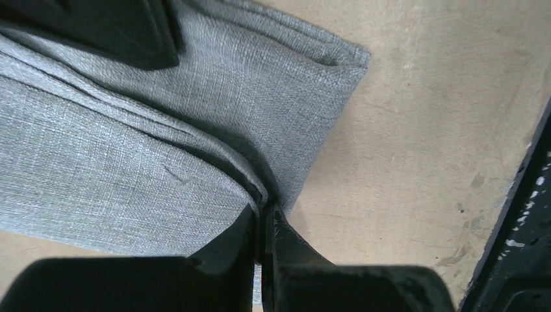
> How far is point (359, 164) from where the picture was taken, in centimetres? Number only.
14.2
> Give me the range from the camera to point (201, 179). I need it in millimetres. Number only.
135
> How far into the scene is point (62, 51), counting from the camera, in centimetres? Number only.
10.6
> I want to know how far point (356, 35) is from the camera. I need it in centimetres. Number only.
10.4
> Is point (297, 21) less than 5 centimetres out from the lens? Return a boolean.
false
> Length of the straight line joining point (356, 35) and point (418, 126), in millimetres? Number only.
52
